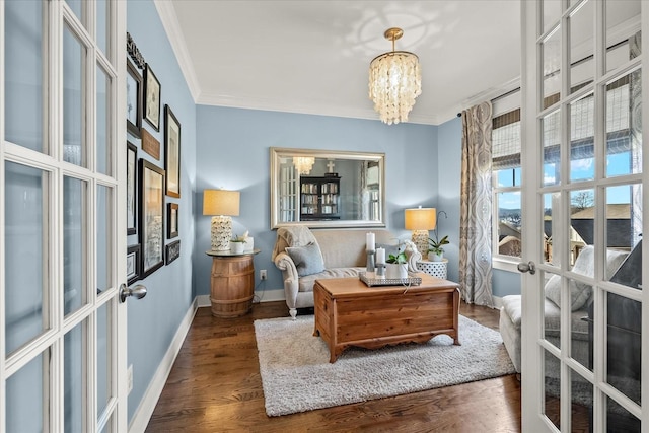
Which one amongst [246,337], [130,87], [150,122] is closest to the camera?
[130,87]

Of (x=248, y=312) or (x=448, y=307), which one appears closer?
(x=448, y=307)

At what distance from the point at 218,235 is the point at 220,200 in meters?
0.41

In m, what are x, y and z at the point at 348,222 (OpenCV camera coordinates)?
(0.33, 0.09, 4.41)

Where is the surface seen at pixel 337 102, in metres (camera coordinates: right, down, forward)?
(0.17, -1.49, 4.14)

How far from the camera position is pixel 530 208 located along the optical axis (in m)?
1.38

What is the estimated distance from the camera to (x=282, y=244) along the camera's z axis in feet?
12.5

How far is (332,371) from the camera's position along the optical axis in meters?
2.19

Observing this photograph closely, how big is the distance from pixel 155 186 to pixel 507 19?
2.81m

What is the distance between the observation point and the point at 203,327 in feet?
10.3

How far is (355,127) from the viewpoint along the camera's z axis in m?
4.46

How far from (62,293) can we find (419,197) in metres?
4.55

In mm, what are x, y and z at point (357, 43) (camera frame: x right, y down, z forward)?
(284, -1495, 2719)

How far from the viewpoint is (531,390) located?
1408 mm

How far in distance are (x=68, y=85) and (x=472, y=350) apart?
2858mm

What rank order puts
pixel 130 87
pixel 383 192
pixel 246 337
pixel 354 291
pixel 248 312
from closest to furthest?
pixel 130 87, pixel 354 291, pixel 246 337, pixel 248 312, pixel 383 192

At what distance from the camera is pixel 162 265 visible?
2.14 metres

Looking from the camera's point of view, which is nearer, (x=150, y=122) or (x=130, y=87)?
(x=130, y=87)

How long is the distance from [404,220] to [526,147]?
3271 millimetres

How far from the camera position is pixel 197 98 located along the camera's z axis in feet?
12.5

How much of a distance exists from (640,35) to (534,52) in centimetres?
55

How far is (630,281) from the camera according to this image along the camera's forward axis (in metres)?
0.94
